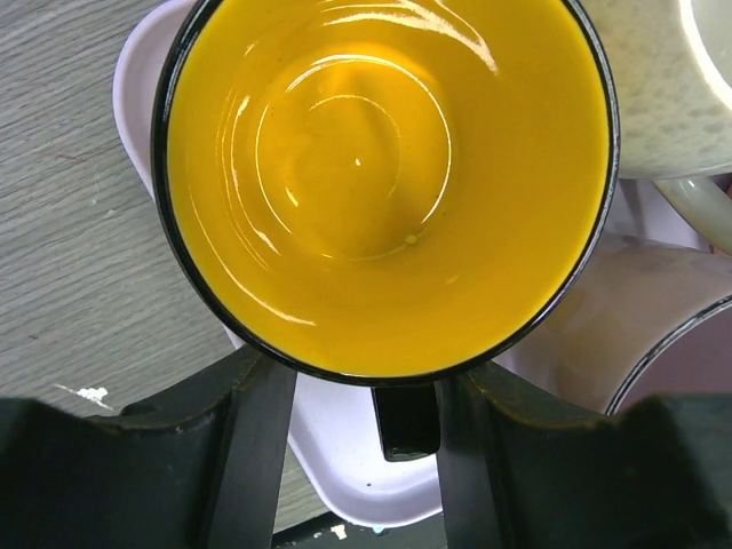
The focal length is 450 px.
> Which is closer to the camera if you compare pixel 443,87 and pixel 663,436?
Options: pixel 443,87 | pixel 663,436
pixel 663,436
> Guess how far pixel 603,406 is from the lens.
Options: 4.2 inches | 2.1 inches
4.2 inches
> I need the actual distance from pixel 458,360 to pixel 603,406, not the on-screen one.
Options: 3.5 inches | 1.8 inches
1.8 inches
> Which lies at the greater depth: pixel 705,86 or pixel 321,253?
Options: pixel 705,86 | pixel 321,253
pixel 321,253
